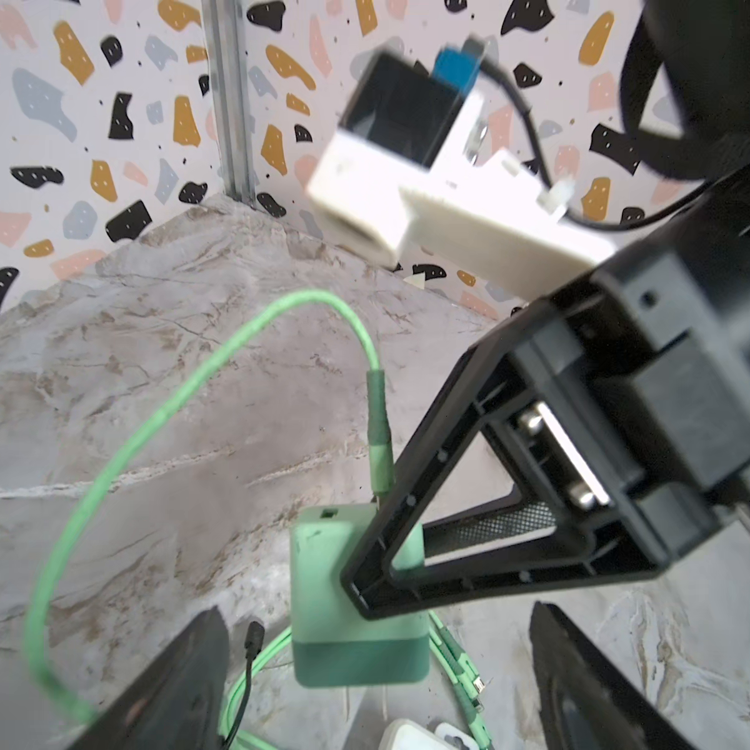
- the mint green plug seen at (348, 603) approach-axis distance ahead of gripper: 1.9 centimetres
